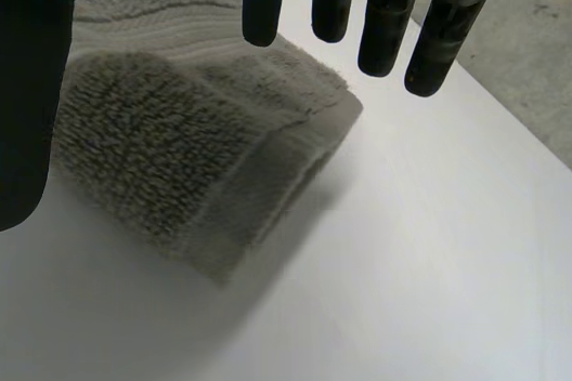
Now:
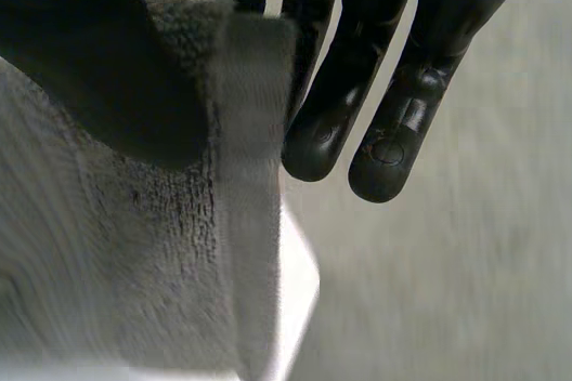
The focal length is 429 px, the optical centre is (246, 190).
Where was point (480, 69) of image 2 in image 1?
out of view
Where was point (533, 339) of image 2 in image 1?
out of view
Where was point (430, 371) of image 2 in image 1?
out of view
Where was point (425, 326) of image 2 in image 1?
out of view
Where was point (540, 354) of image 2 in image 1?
out of view
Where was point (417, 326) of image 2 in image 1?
out of view
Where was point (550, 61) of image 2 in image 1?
out of view
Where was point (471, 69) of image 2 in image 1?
out of view
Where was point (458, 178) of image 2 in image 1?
out of view
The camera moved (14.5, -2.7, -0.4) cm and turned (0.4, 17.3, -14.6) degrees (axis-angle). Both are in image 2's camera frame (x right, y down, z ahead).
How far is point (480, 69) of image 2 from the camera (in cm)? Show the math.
Match in image 1: out of view, so can't triangulate
Estimated depth ≈ 52.8 cm
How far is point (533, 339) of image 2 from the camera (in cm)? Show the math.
Match in image 1: out of view, so can't triangulate
Estimated depth ≈ 60.6 cm
